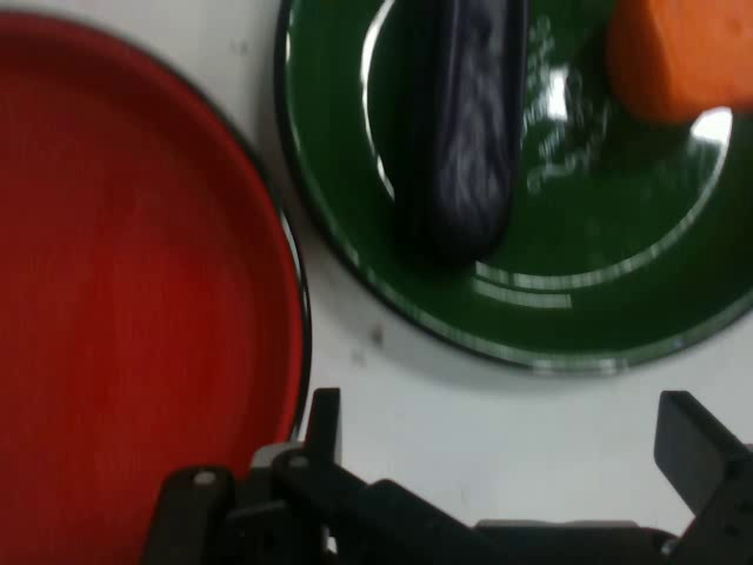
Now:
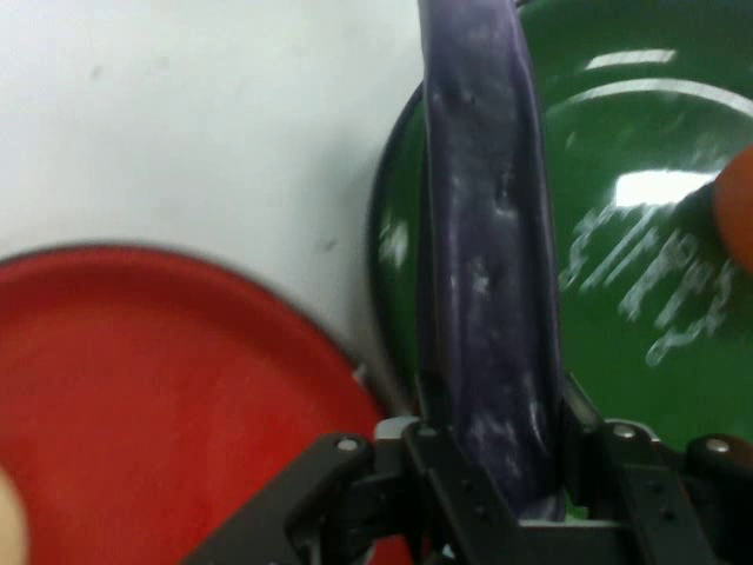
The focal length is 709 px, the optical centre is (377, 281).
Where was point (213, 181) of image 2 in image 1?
out of view
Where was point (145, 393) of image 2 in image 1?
[40, 193]
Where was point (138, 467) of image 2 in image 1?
[30, 264]
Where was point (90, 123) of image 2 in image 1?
out of view
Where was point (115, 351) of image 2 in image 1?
[12, 149]
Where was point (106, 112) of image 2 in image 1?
out of view
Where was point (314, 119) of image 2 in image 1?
out of view
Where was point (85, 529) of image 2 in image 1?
out of view
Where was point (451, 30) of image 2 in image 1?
out of view
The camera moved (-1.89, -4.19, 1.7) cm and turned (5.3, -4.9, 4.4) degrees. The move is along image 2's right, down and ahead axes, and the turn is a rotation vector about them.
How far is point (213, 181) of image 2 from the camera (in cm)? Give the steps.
In image 1: out of view, so can't triangulate
Depth ≈ 28.7 cm
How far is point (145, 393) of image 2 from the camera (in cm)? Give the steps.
In image 1: (40, 193)
Lens distortion: small
Without the rotation = (40, 193) rotated by (-5.3, 4.9, -4.4) degrees = (110, 284)
Parallax in y = 284 - 393 = -109 px
Pixels from centre = 284 - 281 = 3 px
Depth = (focal length × move down - pixels from centre × move ahead) / parallax = (709 × (-4.19) - 3 × 1.7) / (-109) = (-2970.71 - 5.1) / (-109) = -2975.81 / (-109) = 27.3 cm
